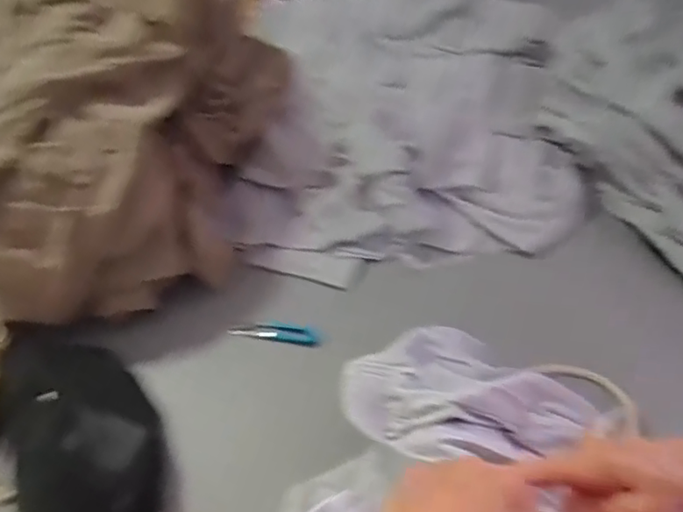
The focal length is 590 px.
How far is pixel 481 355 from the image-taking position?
611 mm

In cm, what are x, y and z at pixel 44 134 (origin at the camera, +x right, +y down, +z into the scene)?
(-31.3, -12.8, 60.0)

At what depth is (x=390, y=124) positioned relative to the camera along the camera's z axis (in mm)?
751

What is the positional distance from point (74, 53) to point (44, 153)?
0.135 meters

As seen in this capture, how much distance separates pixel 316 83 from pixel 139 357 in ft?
1.359

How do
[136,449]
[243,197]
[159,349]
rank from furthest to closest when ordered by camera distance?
[243,197] > [159,349] > [136,449]

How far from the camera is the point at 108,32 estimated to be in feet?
2.023

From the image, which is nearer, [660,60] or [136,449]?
[136,449]

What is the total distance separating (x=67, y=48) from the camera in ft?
2.103

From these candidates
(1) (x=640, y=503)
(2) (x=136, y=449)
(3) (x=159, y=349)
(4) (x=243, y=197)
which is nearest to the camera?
(1) (x=640, y=503)

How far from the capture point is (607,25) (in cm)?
67.2

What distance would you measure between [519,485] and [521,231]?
462 millimetres

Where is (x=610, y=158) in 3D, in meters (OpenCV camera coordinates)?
(0.325, -0.118, 0.729)

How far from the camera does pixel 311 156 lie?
0.769 metres

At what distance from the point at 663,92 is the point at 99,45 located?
2.063 feet

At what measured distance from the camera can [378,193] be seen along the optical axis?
2.369 feet

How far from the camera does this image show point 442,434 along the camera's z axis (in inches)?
18.76

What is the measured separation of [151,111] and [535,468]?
19.11 inches

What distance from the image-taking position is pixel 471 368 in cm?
57.2

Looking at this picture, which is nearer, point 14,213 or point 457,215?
point 14,213

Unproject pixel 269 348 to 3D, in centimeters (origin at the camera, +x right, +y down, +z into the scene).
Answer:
(-8.1, 10.4, 65.7)

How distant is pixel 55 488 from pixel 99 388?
0.349 feet

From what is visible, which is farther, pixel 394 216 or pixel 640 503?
pixel 394 216
